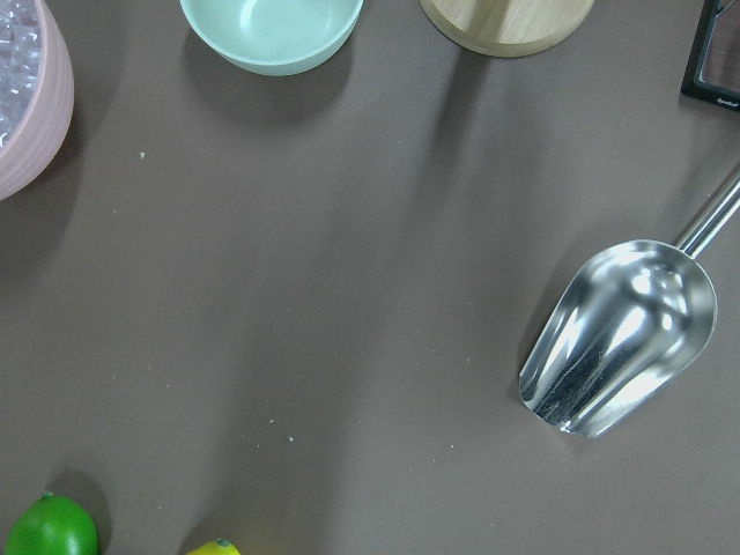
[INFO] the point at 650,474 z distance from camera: 38.5 cm
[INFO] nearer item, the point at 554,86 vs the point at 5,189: The point at 5,189
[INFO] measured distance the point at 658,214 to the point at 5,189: 46.6 cm
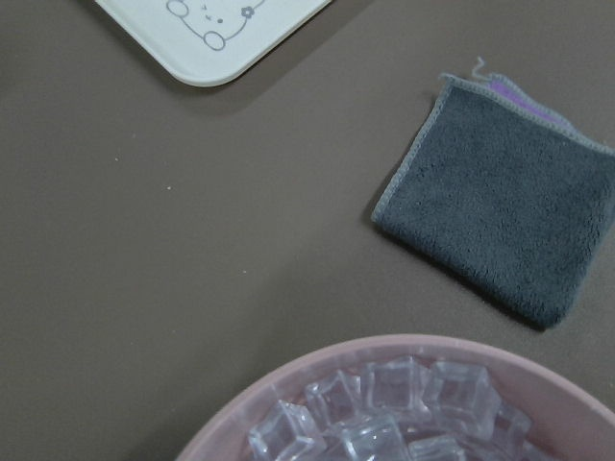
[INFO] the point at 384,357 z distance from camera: 17.7 cm
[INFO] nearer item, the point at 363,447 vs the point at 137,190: The point at 363,447
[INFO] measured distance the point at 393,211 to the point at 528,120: 10.9 cm
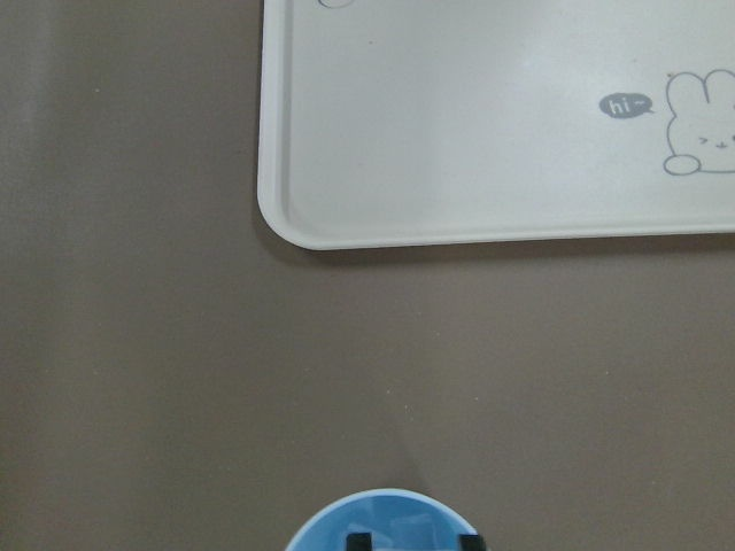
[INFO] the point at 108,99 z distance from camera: 32.2 cm
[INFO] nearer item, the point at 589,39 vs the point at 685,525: The point at 685,525
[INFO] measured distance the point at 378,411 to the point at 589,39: 24.3 cm
